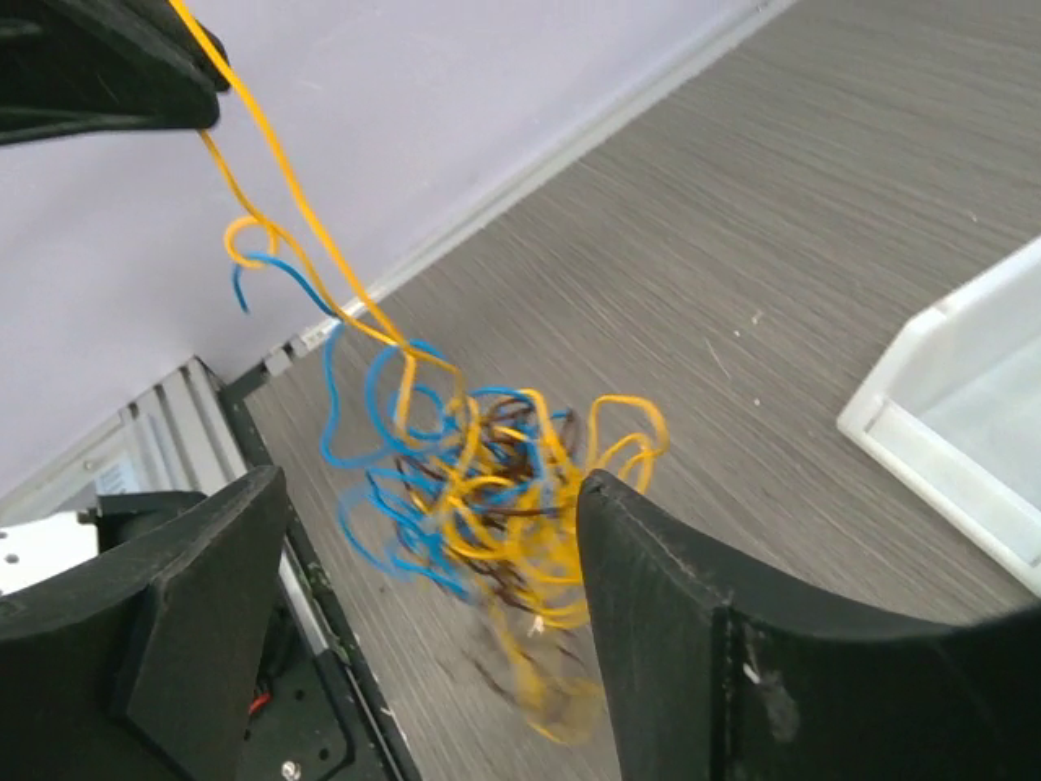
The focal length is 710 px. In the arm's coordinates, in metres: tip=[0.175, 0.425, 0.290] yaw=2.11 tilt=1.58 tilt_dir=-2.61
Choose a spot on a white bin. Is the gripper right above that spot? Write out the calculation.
White bin: at (993, 410)
Spot straight below the gripper: (639, 771)
Gap right in the image ~ 0.219 m
Gap up in the image ~ 0.151 m
Image right, in the arm's axes = (cos(yaw), sin(yaw)) = (cos(2.11), sin(2.11)) = (-0.513, 0.858)
Image up, in the arm's axes = (-sin(yaw), cos(yaw)) = (-0.858, -0.513)
Move = gap right * image right + gap up * image up = 0.219 * (-0.513, 0.858) + 0.151 * (-0.858, -0.513) = (-0.242, 0.110) m
Target = tip + move = (0.175, 0.425) + (-0.242, 0.110) = (-0.067, 0.535) m
Distance to move = sqrt((-0.242)**2 + 0.110**2) = 0.266 m
Lined up (within 0.02 m)? 0.266 >= 0.02, so no
